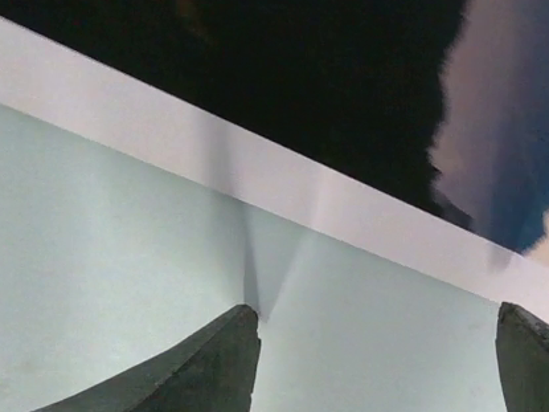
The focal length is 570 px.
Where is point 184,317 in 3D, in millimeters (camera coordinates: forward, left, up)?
(153, 23, -29)

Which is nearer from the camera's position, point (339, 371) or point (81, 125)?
point (81, 125)

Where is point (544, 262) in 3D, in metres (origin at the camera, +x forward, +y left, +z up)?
(0.150, -0.076, -0.016)

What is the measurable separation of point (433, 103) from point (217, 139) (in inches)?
2.01

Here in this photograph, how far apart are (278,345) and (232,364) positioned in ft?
0.117

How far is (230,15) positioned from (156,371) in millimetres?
74

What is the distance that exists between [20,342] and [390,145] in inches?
4.16

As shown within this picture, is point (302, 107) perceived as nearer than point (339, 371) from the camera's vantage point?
Yes

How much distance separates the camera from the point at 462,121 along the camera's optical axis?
135mm

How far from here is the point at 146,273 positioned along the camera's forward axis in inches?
5.84

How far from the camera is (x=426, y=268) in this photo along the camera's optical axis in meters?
0.149

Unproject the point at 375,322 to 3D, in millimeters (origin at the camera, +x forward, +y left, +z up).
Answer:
(155, -28, -32)

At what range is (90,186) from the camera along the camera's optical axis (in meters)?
0.140

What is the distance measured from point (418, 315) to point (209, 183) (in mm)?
68

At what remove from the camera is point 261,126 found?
0.442ft

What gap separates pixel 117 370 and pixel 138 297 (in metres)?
0.023

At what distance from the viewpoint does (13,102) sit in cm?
13.3

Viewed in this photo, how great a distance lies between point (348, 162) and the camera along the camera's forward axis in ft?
0.453

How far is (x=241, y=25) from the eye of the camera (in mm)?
127

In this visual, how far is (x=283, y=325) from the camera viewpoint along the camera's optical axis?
6.09 inches
